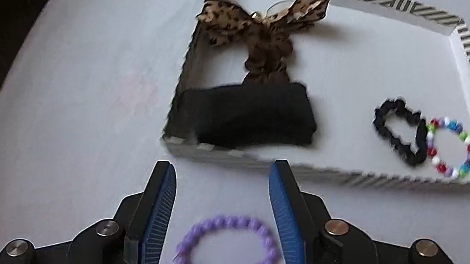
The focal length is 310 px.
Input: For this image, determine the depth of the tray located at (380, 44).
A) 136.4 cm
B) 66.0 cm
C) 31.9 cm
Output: C
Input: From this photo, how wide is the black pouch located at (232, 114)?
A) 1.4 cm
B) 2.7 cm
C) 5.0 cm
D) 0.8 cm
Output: C
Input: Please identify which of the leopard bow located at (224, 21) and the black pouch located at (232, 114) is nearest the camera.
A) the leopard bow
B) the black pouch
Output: B
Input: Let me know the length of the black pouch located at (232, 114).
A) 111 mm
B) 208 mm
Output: A
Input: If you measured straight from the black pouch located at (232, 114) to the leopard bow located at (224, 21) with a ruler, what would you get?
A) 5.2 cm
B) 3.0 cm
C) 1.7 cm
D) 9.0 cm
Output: D
